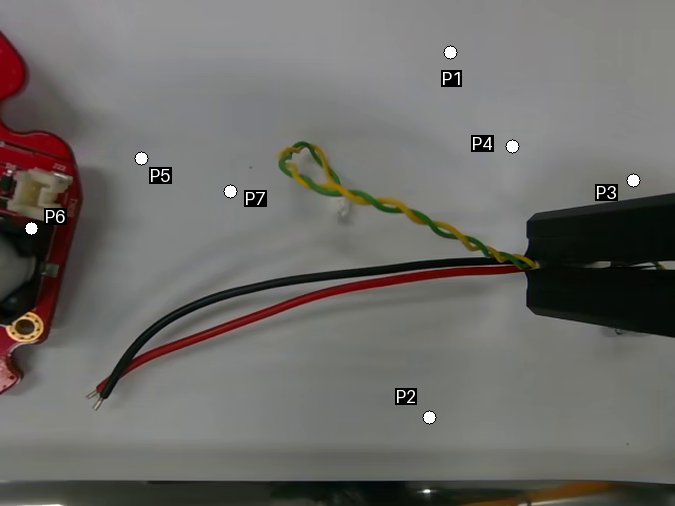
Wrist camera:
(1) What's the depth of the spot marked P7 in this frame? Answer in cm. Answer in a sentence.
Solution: Relative to the camera, the spot marked P7 sits at a depth of 10 cm.
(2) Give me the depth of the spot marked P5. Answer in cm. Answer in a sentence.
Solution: The spot marked P5 lies at roughly 9 cm from the camera.
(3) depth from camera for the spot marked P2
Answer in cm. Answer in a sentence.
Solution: The spot marked P2 has a depth from the camera of 11 cm.
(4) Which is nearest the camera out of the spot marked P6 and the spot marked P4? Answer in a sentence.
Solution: The nearer to the camera, of the spot marked P6 and the spot marked P4, is the spot marked P6.
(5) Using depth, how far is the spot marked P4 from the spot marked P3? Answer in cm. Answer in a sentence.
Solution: The segment joining the spot marked P4 and the spot marked P3 has a length of 5 cm.
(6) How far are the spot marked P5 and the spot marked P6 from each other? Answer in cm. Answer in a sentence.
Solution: The Euclidean distance from the spot marked P5 to the spot marked P6 measures 3 cm.
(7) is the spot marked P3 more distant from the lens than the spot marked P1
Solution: yes
